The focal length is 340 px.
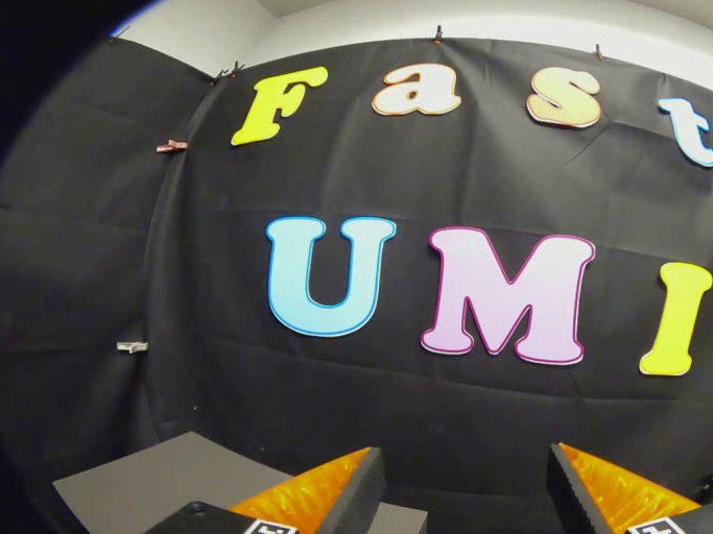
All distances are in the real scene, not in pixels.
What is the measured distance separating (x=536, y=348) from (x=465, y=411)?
183 millimetres

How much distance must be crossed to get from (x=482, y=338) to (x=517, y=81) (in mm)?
578

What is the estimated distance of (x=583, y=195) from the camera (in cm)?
48.7

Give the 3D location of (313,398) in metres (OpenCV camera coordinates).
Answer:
(-0.101, 0.293, 0.641)

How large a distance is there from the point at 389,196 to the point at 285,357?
40.5cm

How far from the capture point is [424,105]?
1.995ft

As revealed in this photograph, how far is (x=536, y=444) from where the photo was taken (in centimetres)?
47.8

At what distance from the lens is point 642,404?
0.410 meters

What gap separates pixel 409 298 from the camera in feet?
1.910

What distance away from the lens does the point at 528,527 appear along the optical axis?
456 millimetres

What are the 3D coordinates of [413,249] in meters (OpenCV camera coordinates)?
(0.097, -0.034, 0.585)

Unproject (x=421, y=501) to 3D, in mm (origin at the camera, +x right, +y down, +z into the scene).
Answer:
(91, 545, 540)

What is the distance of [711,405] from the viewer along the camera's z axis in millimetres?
341

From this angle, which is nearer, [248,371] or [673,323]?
[673,323]

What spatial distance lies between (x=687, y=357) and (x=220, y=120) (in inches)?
49.38

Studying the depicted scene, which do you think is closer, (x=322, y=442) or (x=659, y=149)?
(x=659, y=149)

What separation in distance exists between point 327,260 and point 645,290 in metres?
0.585

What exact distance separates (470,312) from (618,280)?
0.892ft

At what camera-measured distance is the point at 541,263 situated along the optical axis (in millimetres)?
498

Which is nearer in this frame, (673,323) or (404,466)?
(673,323)

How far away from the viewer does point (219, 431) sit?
0.754 metres
